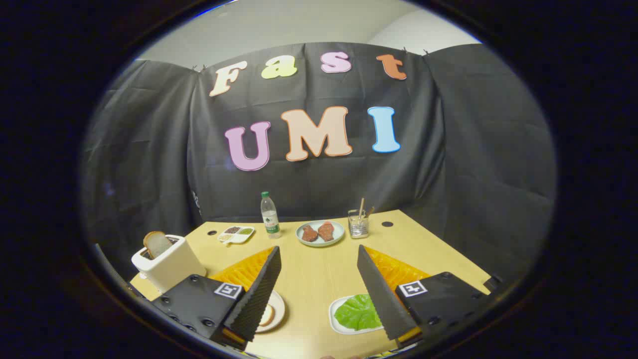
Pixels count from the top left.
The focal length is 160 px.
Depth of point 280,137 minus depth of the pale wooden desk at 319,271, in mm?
About 414 millimetres
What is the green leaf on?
A white dish
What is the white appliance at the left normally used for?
It is used for toasting slices of bread.
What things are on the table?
Toaster with bread, bottle, plate of meat, glass, leafy green on a dish, small plate, small sauce tray
